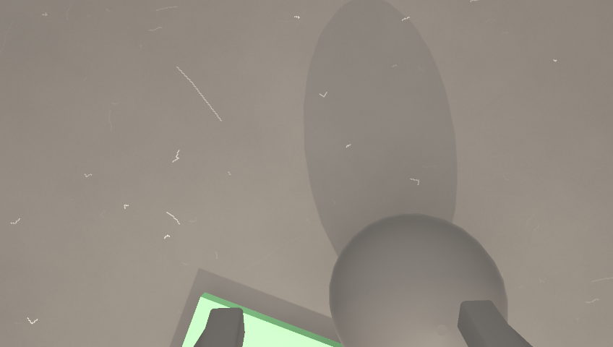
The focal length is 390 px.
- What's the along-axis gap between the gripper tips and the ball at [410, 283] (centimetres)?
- Around 2.5 cm to go.
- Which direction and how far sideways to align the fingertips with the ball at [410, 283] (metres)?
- I'd say 0.020 m right.
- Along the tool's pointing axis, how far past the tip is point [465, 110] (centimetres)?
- Still 9.7 cm.
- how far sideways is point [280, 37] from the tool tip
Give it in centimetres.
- 1.8 cm left, approximately.
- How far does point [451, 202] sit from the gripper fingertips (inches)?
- 3.9 in.
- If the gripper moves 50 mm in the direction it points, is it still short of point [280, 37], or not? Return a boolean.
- True
